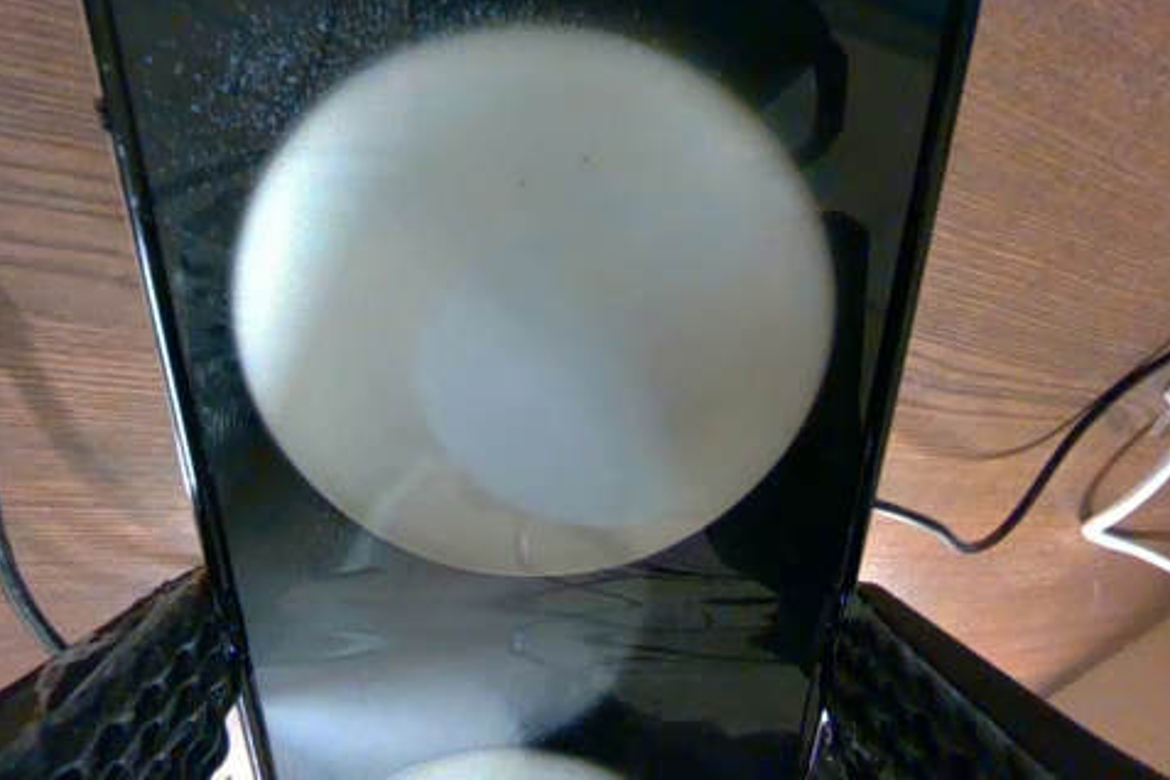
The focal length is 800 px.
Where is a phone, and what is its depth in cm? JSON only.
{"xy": [629, 668], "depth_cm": 9.2}
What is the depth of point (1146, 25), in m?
0.21
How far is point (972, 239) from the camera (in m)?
0.25
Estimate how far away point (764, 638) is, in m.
0.09
